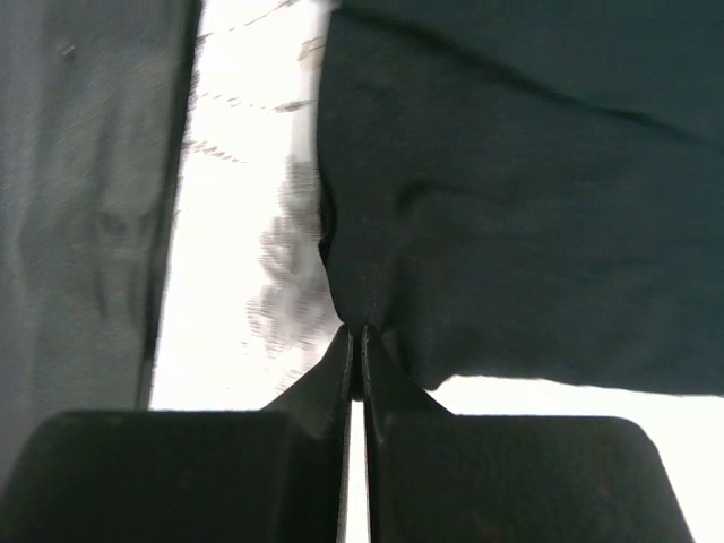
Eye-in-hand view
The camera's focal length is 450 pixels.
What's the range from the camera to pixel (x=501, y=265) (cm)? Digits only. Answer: 18.4
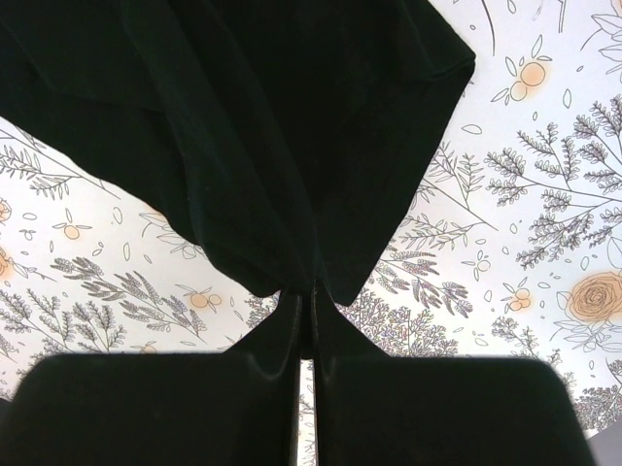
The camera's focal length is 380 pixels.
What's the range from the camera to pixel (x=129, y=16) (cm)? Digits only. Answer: 17.3
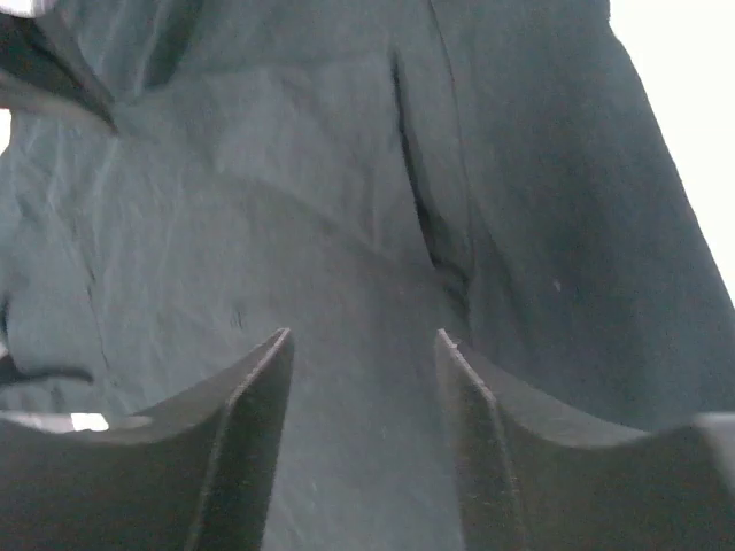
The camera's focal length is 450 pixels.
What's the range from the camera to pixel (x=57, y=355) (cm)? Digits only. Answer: 36.3
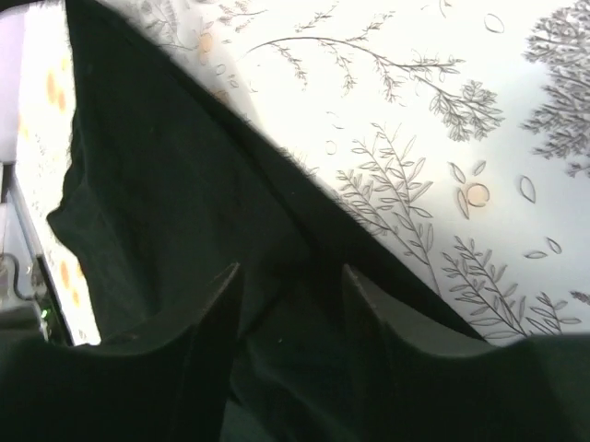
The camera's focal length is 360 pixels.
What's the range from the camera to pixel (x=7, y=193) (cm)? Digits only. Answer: 63.3
